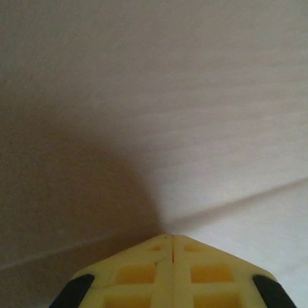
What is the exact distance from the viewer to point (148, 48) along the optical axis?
0.260 ft

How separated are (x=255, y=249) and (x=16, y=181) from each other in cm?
10.9

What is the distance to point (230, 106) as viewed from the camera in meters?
0.10

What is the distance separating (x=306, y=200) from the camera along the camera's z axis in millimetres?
129

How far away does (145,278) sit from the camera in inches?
2.88

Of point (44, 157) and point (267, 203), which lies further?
point (267, 203)

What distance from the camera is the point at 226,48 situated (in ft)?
0.29

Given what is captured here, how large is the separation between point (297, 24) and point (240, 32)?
0.03m

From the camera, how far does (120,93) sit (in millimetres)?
79

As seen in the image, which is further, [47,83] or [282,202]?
[282,202]

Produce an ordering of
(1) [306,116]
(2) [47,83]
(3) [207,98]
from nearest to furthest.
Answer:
(2) [47,83]
(3) [207,98]
(1) [306,116]

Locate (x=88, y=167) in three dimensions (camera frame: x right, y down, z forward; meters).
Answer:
(-0.020, 0.004, 0.081)

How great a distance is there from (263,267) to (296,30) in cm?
11.3

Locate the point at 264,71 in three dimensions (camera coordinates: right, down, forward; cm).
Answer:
(4.4, -3.3, 9.9)

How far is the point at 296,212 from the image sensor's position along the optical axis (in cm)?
12.8

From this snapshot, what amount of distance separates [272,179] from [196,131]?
0.05 metres

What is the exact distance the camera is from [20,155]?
0.238ft
